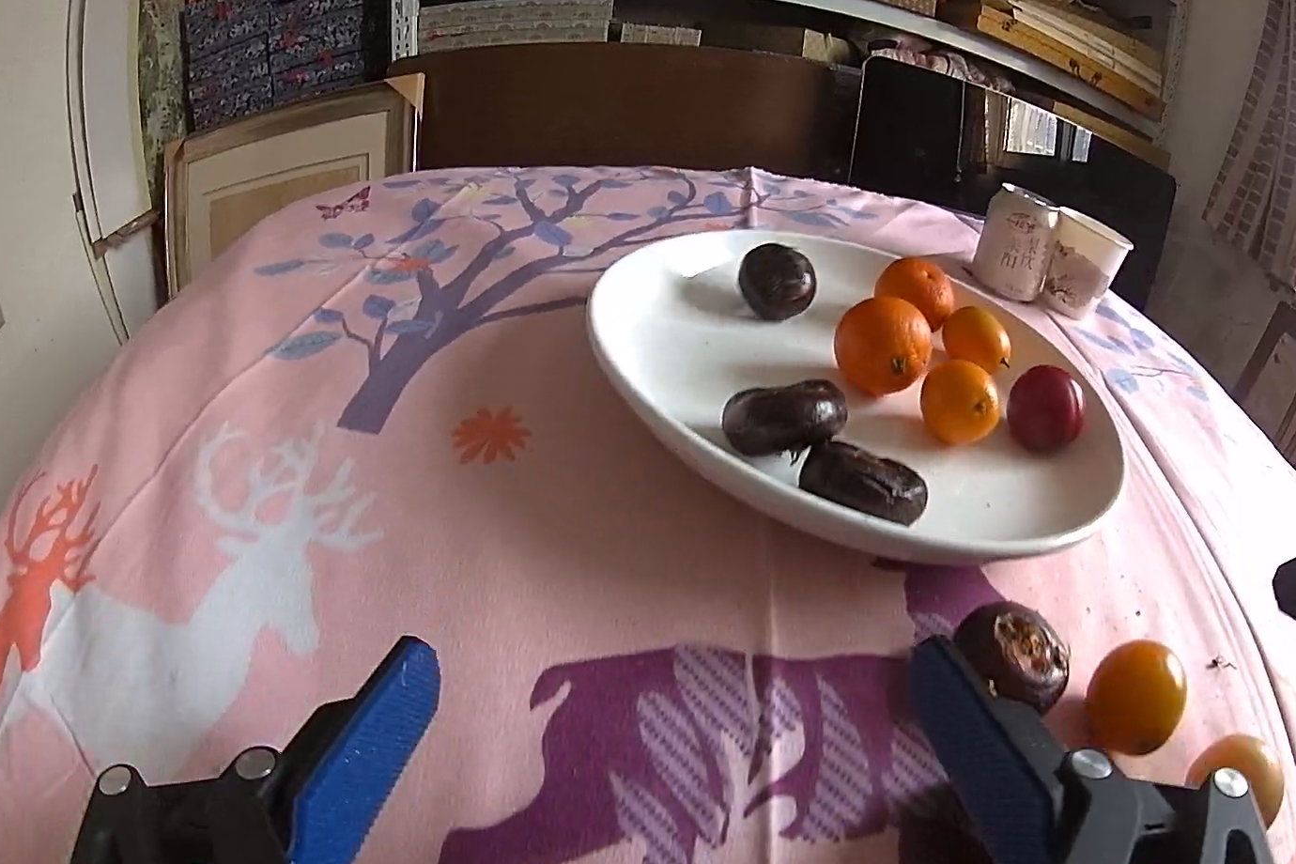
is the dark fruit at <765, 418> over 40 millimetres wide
no
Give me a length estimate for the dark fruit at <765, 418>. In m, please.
~0.041 metres
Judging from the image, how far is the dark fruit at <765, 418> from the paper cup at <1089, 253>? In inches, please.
~15.3 inches
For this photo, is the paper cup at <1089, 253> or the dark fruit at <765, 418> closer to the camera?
the dark fruit
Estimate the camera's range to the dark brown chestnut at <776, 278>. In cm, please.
~28.5 centimetres
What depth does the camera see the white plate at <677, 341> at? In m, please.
~0.262 metres
